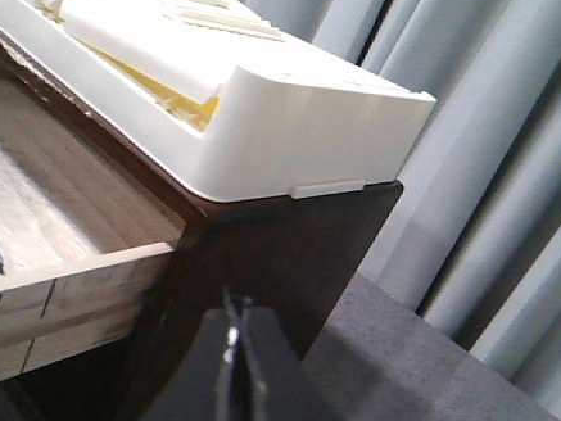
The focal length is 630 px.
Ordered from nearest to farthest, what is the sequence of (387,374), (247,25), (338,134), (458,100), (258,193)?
(258,193), (338,134), (247,25), (387,374), (458,100)

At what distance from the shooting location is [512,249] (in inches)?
29.84

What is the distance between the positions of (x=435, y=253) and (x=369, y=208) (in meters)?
0.325

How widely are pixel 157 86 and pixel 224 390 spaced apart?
0.273 meters

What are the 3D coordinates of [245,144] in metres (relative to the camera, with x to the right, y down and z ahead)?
(-0.018, -0.034, 0.318)

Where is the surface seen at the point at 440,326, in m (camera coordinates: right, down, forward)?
(0.197, 0.143, 0.798)

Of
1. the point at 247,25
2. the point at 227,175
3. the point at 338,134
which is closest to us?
the point at 227,175

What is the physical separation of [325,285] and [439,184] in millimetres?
305

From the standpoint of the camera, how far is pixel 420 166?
0.770 metres

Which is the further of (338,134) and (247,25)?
(247,25)

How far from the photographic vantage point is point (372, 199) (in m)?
0.476

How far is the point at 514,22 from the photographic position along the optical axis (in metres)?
0.699

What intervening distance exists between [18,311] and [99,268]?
1.62 inches

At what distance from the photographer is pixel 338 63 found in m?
0.490

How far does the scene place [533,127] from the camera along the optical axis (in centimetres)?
75.1

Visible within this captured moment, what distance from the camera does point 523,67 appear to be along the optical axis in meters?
0.701

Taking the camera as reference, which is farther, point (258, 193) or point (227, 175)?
point (258, 193)

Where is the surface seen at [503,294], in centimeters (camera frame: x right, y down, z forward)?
(26.4, 9.9, 77.3)

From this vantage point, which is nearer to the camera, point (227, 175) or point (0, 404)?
point (227, 175)

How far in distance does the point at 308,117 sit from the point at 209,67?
6.4 centimetres

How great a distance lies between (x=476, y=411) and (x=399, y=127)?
36.2 centimetres

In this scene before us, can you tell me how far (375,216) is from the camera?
49.9 centimetres

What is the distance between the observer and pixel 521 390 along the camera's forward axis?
0.759 m
